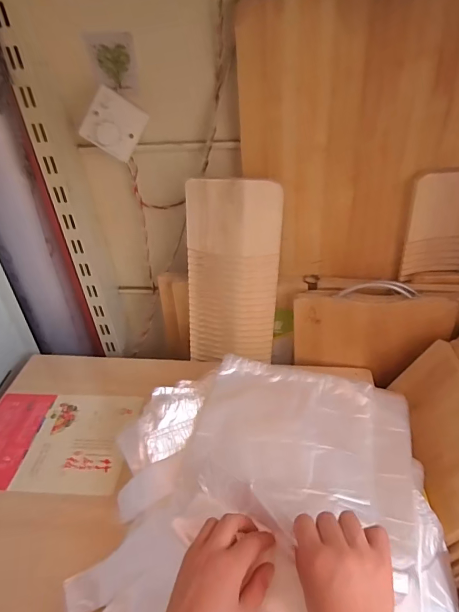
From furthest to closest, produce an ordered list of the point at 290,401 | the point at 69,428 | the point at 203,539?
1. the point at 69,428
2. the point at 290,401
3. the point at 203,539

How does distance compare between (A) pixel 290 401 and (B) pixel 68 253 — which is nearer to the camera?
(A) pixel 290 401

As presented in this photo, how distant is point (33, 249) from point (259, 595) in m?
0.691

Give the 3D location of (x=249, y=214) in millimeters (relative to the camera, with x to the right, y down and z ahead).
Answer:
(31, -146, 639)

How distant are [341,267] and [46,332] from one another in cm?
64.7

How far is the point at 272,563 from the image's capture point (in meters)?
0.419

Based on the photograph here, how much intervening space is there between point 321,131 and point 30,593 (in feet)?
3.037

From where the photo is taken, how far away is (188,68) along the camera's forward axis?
0.628m

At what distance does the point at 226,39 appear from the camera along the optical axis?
577 millimetres

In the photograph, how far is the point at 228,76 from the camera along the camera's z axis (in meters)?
0.609

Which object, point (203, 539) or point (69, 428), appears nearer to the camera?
point (203, 539)

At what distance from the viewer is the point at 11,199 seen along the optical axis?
2.376ft

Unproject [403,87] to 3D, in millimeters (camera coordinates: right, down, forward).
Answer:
(246, -309, 568)

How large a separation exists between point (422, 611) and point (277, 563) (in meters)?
0.149

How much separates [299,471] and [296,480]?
0.038 ft

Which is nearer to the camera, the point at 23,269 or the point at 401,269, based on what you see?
the point at 401,269

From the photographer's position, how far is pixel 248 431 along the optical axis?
0.550 m

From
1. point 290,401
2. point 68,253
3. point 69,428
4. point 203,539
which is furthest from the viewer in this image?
point 68,253

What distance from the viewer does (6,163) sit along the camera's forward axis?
2.271ft

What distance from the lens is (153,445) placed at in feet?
1.784

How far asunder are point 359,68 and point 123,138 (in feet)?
1.200

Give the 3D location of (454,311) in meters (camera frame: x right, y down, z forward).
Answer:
(0.359, 0.008, 0.641)

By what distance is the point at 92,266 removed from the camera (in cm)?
77.0
